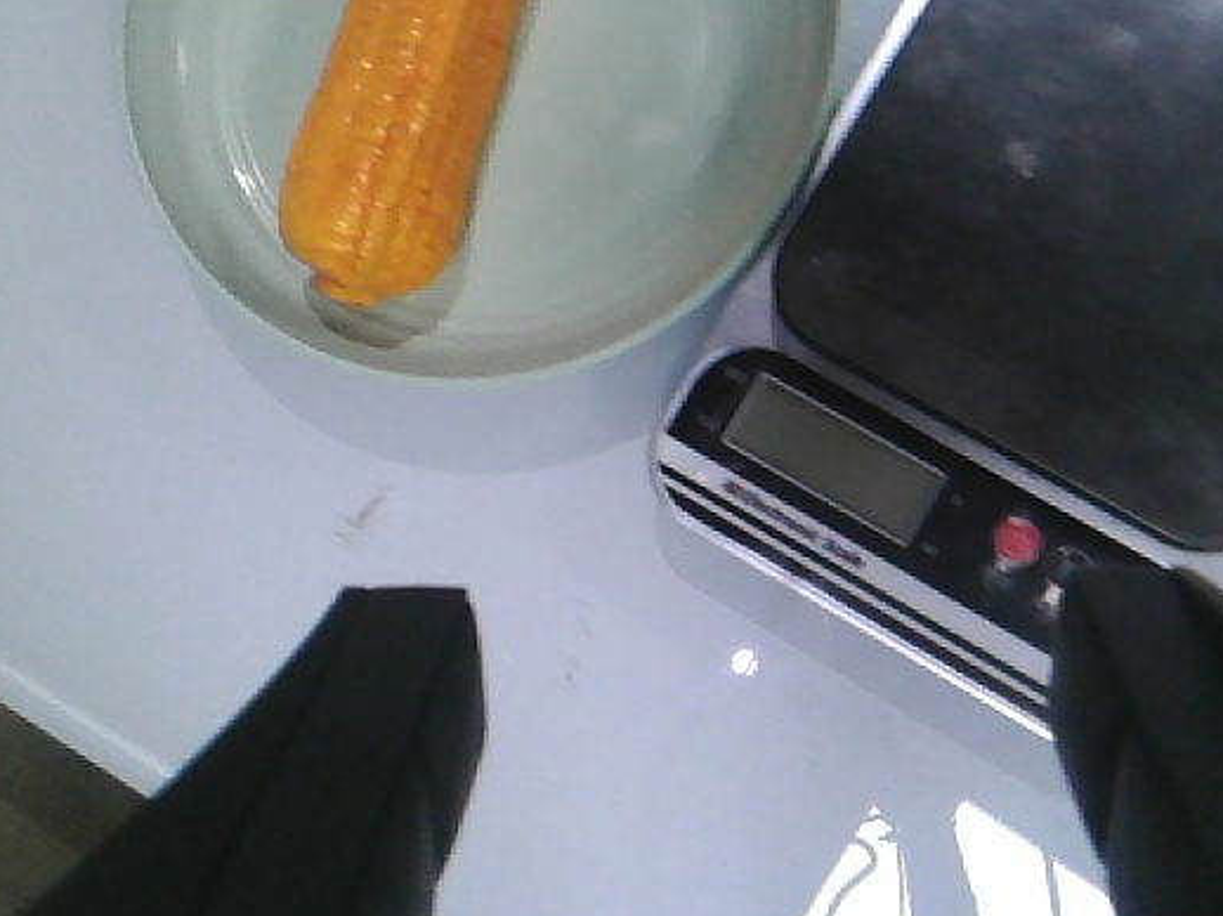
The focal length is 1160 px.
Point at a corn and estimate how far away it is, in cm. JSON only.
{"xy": [376, 197], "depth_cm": 28.9}
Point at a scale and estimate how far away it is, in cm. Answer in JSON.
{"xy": [1148, 175], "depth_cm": 27.7}
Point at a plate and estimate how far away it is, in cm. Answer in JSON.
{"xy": [659, 126], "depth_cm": 32.2}
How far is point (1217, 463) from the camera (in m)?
0.272
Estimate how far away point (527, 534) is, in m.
0.326
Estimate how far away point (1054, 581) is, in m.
0.288
